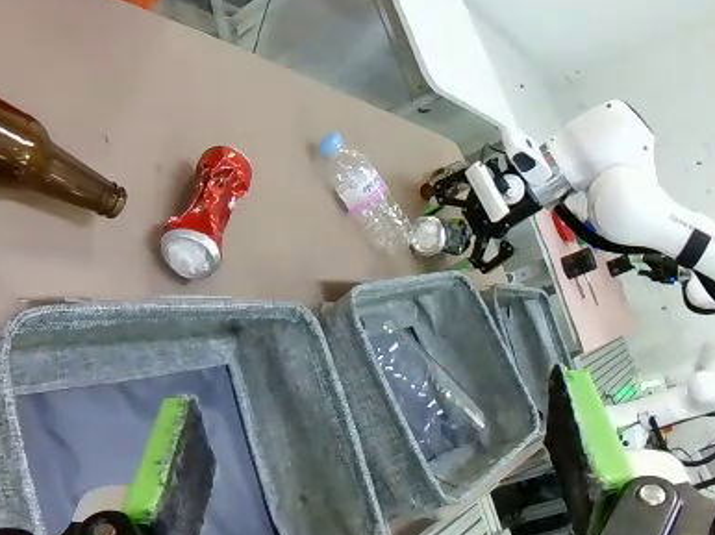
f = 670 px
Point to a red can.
(x=200, y=213)

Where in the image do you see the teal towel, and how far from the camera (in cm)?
No teal towel visible.

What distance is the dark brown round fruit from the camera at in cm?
Dark brown round fruit not visible.

